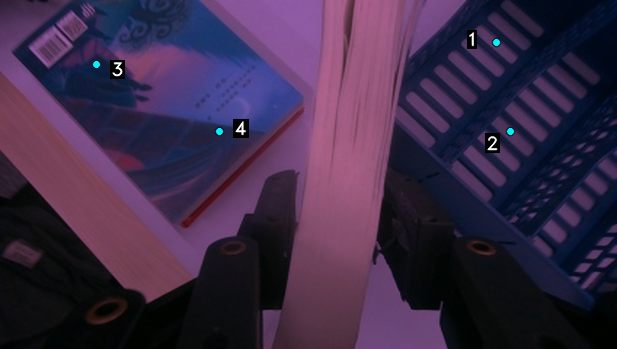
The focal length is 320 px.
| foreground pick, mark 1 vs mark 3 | mark 3 |
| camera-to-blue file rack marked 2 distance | 34.2 cm |
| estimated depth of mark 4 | 29.4 cm |
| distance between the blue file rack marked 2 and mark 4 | 30.6 cm |
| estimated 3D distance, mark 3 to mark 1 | 42.6 cm |
